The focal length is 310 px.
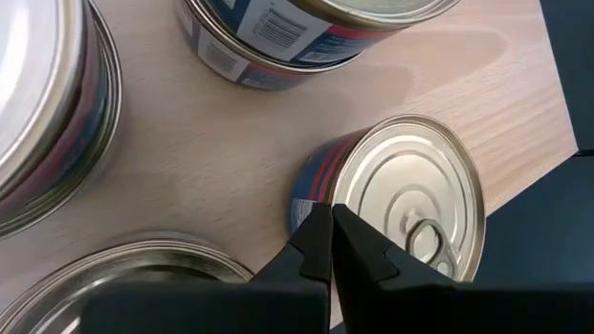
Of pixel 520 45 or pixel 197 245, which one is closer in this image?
pixel 197 245

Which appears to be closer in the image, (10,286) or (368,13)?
(368,13)

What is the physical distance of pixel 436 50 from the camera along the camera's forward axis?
0.19 metres

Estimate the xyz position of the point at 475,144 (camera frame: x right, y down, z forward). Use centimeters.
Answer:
(11.7, -1.5, 20.1)

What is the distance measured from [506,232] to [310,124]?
0.23 meters

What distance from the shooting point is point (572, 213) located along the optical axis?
310 mm

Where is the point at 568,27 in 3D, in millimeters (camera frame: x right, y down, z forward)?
(278, -143, 312)

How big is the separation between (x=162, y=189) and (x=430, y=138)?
11.8 cm

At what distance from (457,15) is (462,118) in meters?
0.07

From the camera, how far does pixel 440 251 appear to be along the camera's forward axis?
5.23 inches

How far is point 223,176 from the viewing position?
5.58 inches

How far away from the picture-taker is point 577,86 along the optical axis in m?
0.32

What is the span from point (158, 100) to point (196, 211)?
0.05 metres

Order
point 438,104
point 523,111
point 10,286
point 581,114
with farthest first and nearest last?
point 581,114 > point 523,111 > point 438,104 > point 10,286

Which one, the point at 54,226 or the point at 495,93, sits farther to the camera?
the point at 495,93

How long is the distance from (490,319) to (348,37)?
7.5 centimetres

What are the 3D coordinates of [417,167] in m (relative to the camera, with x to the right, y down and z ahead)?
(0.051, 0.000, 0.131)

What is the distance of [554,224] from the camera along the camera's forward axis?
29.9 centimetres

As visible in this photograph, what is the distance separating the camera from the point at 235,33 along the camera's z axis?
0.10 metres

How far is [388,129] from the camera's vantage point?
124 mm

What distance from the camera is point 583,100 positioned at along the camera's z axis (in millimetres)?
321

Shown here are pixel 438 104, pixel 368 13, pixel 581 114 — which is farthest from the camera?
pixel 581 114

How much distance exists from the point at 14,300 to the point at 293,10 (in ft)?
0.45
